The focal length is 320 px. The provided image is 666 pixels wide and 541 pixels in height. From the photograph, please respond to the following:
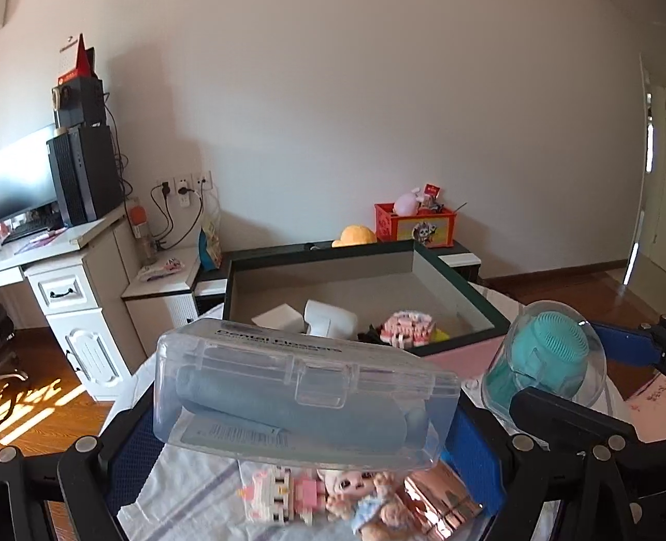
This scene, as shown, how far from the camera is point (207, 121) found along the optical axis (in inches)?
46.58

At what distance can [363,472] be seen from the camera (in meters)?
0.179

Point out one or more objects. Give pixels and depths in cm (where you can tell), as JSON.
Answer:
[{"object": "small doll", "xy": [368, 503], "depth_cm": 15.8}, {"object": "clear dental flosser case", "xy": [304, 397]}, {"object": "rose-gold cylinder", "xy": [444, 509], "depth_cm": 14.5}, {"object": "pink storage box", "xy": [459, 356], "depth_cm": 27.3}, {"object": "pink-and-white brick toy", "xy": [280, 496], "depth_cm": 16.9}]

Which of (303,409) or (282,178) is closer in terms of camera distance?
(303,409)

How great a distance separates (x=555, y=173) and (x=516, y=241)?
55.4cm

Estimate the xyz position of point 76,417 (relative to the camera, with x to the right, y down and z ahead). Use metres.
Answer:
(-1.085, 0.623, 0.927)

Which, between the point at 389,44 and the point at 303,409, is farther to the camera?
the point at 389,44

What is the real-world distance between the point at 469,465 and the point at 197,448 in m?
0.078

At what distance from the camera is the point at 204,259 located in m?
1.229

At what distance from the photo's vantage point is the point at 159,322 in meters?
1.099

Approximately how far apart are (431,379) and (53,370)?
1.906m

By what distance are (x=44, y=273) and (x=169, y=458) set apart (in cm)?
101.3

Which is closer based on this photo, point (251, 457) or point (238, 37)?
point (251, 457)

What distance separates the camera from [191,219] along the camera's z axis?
131.6cm

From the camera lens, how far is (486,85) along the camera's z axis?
4.374ft

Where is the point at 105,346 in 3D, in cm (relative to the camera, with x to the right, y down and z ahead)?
(-82.8, 27.1, 92.7)

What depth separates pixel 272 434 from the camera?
0.075m

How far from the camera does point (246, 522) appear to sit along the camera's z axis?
0.164 m
